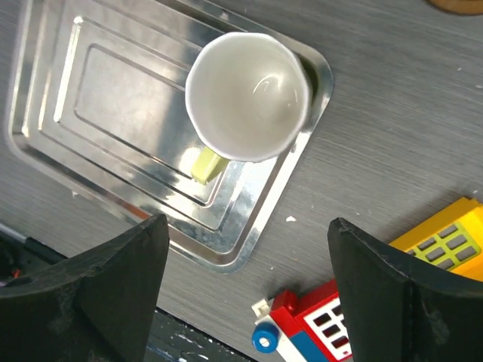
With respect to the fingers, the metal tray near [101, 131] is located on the left.
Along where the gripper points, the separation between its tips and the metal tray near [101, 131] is 211 mm.
